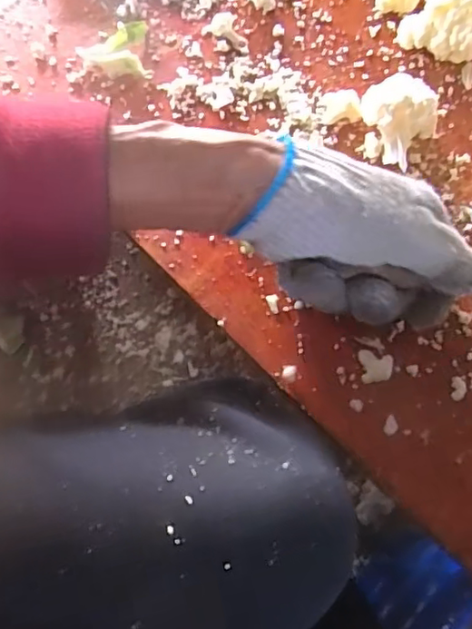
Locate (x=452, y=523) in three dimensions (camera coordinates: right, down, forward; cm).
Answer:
(11.3, 10.9, 31.1)

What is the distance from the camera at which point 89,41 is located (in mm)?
409

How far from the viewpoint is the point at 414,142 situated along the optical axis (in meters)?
0.381

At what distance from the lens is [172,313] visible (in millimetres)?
729

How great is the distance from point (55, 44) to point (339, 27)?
0.673ft

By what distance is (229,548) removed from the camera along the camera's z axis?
21.4 centimetres

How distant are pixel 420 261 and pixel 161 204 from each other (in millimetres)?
132

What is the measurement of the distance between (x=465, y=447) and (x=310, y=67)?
270mm

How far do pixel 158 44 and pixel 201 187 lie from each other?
0.187 metres

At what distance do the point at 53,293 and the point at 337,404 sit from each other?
1.607 ft

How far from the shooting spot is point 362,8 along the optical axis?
1.386 ft

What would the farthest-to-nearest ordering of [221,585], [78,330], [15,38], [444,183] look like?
[78,330] → [15,38] → [444,183] → [221,585]

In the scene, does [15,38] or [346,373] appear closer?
[346,373]

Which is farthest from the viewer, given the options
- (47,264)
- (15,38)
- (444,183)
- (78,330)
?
(78,330)

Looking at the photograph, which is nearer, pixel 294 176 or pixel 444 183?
pixel 294 176

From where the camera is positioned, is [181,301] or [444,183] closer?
[444,183]

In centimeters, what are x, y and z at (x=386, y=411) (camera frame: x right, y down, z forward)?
(8.3, 5.4, 32.6)

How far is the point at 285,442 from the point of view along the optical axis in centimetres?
25.4

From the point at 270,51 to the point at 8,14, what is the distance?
0.638 feet

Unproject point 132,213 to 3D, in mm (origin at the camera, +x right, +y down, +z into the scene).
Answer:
(-52, -51, 290)

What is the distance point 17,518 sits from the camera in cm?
22.1

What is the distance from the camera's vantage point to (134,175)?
27.7 cm

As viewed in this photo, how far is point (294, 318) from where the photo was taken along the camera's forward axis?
34.3 cm
